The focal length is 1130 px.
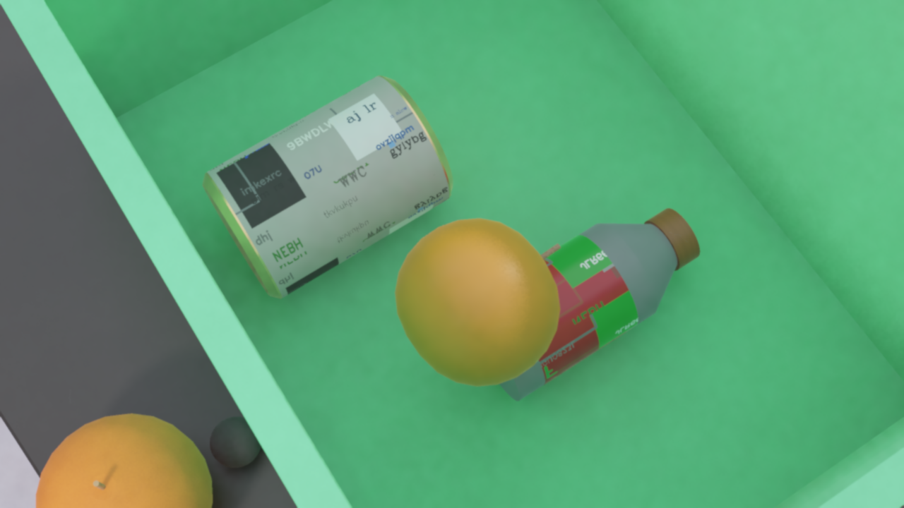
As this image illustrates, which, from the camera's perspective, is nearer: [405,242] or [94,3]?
[94,3]

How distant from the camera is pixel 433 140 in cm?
56.2

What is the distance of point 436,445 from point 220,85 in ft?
0.793

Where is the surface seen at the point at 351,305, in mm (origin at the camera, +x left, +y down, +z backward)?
(53, 27, -602)

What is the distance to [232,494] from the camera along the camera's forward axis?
571 millimetres

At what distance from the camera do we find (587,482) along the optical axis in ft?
1.868

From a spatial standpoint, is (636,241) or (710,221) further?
(710,221)

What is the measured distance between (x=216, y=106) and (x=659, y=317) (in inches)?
10.79

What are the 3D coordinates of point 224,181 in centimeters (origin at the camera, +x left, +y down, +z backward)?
(11.0, -3.5, -55.0)

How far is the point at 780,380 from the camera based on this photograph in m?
0.587

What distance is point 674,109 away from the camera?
2.106 ft

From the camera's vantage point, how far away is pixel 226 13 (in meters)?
0.620

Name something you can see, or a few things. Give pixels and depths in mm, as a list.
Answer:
- ball (234, 442): 555 mm
- bottle (607, 288): 549 mm

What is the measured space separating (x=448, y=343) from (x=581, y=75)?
23.6cm

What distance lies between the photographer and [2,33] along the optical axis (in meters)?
0.665

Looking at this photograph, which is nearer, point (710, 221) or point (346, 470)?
point (346, 470)

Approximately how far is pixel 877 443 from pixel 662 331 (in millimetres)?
133

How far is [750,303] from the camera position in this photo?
1.974 feet
